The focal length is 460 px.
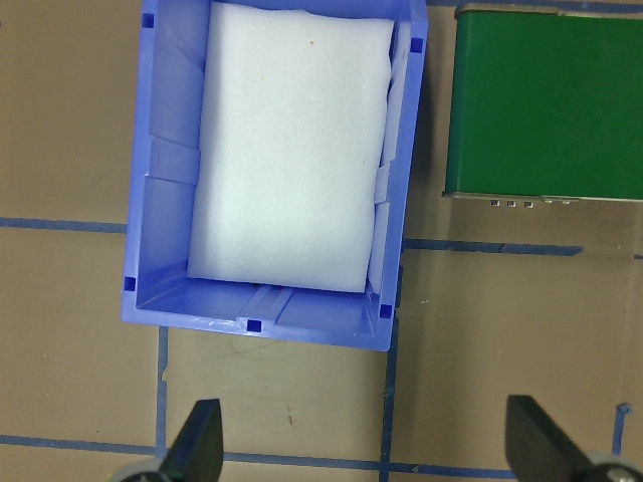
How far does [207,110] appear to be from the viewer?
0.429 m

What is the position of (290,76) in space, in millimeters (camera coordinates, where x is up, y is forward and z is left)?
(150, 424, 32)

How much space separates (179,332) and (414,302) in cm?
24.4

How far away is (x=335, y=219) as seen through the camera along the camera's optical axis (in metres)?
0.433

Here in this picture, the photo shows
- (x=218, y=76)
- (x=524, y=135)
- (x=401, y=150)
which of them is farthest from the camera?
(x=218, y=76)

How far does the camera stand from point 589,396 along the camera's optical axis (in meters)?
0.469

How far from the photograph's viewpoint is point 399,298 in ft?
1.541

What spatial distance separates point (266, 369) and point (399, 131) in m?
0.285

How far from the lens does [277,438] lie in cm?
48.8

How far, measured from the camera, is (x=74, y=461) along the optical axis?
50.1 centimetres

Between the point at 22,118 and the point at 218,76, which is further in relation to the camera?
the point at 22,118

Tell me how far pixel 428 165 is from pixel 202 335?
0.288 m

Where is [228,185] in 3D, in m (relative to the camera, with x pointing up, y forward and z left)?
(0.052, 0.433, 0.090)

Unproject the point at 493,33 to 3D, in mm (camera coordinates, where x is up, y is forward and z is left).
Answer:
(170, 379, -138)

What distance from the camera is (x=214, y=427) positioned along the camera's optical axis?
132mm

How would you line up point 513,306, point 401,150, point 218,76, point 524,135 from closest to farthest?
1. point 401,150
2. point 524,135
3. point 218,76
4. point 513,306

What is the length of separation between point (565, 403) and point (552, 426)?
0.412 meters

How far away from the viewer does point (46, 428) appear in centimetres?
50.0

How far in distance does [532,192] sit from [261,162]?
0.238m

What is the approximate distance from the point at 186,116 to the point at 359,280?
21.2cm

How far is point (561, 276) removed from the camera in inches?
18.12

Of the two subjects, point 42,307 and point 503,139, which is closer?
point 503,139

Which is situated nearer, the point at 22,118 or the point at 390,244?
the point at 390,244
